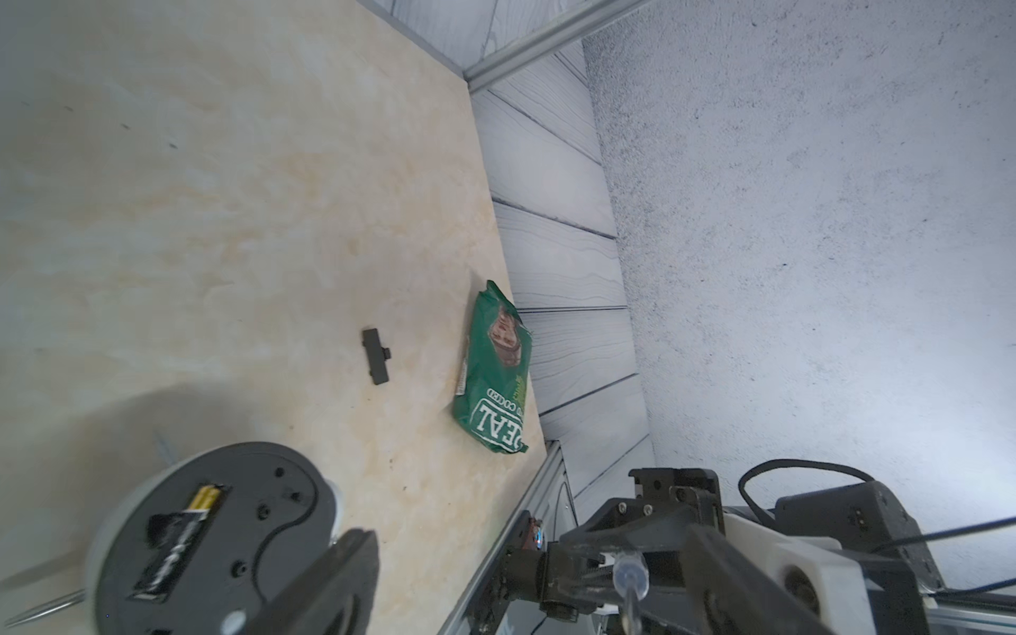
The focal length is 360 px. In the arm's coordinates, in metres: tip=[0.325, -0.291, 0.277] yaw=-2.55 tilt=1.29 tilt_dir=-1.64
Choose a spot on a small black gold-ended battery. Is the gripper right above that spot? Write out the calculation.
Small black gold-ended battery: pixel (183, 530)
Spot straight below the gripper: (149, 516)
Error right in the picture ≈ 0.017 m
Error up in the picture ≈ -0.007 m
Picture right, in the arm's axes = (cos(yaw), sin(yaw)) = (cos(-2.55), sin(-2.55)) = (-0.830, -0.558)
Picture up, in the arm's axes = (-sin(yaw), cos(yaw)) = (0.558, -0.830)
Move = error right · picture right + error up · picture up = 0.017 · (-0.830, -0.558) + (-0.007) · (0.558, -0.830) = (-0.018, -0.004) m
Target = tip + move = (0.325, -0.291) + (-0.018, -0.004) = (0.307, -0.295) m
Distance to move = √((-0.018)² + (-0.004)²) = 0.018 m
Lined up (within 0.02 m)? 0.018 < 0.02, so yes
